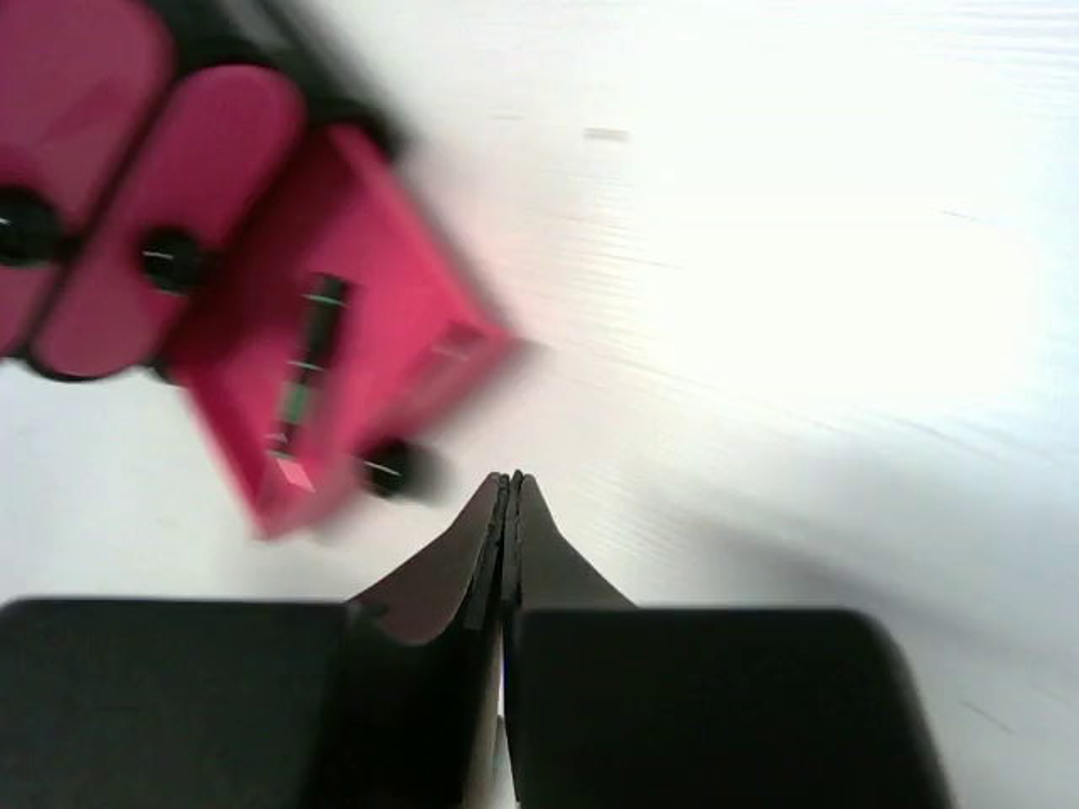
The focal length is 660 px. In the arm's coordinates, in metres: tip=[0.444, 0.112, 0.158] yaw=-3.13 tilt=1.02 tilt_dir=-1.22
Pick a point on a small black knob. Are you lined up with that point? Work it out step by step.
Small black knob: pixel (27, 218)
Spot straight below the gripper: (686, 470)
Offset right in the image ≈ -0.211 m
Offset up in the image ≈ 0.094 m
Image right, in the arm's axes = (cos(yaw), sin(yaw)) = (cos(-3.13), sin(-3.13)) = (-1.000, -0.012)
Image up, in the arm's axes = (-sin(yaw), cos(yaw)) = (0.012, -1.000)
Move = offset right × image right + offset up × image up = -0.211 × (-1.000, -0.012) + 0.094 × (0.012, -1.000) = (0.212, -0.091) m
New position = tip + move = (0.444, 0.112) + (0.212, -0.091) = (0.656, 0.021) m
Length of the move = √(0.212² + (-0.091)²) = 0.231 m
Lined up (within 0.02 m)? 0.231 ≥ 0.02, so no
